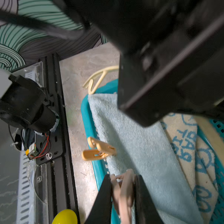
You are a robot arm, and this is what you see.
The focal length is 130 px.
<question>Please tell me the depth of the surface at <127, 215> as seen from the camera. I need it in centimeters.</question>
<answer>Close to 6.6 centimeters.</answer>
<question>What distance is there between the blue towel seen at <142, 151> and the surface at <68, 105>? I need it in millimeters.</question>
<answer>About 277 millimeters.</answer>
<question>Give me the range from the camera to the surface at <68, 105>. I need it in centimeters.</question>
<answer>About 40.4 centimeters.</answer>
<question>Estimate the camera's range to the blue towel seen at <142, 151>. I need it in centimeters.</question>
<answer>I'd say 22.1 centimeters.</answer>
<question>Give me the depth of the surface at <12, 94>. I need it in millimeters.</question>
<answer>Depth: 245 millimeters.</answer>
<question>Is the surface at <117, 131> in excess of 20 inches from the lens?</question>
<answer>no</answer>
